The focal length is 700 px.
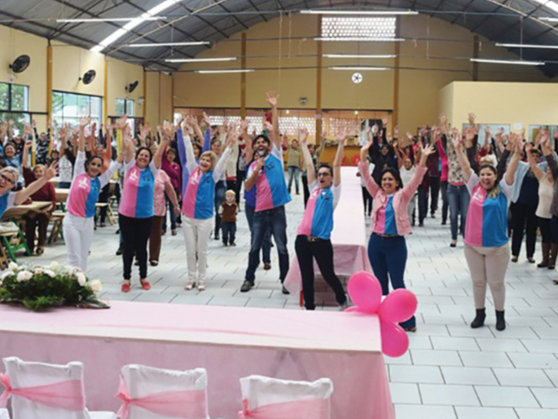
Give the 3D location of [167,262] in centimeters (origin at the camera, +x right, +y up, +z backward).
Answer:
(-147, -70, -930)

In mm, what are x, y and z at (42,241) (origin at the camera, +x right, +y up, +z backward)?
(-3301, -448, -9949)

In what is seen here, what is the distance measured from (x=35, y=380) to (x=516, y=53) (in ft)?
94.4

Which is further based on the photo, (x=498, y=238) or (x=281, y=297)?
(x=281, y=297)

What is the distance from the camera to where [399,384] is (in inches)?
190

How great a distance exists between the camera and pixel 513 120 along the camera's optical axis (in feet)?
81.2

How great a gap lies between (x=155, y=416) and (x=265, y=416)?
49 centimetres

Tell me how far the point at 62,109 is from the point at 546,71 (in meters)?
19.7

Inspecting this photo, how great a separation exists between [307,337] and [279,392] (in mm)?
560

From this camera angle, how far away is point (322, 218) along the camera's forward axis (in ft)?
19.3

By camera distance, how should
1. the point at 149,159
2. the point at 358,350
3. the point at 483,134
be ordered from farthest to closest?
the point at 483,134, the point at 149,159, the point at 358,350

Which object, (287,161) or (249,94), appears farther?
(249,94)

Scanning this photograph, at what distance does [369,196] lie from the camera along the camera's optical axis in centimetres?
1473

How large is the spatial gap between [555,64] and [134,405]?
2839 cm

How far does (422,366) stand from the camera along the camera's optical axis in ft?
17.1

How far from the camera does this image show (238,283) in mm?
8048

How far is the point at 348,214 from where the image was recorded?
862 centimetres

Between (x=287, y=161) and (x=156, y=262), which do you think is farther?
(x=287, y=161)

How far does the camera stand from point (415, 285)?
806 centimetres

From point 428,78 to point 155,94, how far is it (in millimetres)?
11838

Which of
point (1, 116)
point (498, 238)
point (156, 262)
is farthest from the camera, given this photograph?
point (1, 116)

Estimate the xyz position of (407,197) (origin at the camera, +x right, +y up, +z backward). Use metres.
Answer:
(1.07, 0.10, -5.73)

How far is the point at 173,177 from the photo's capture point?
10.7 metres
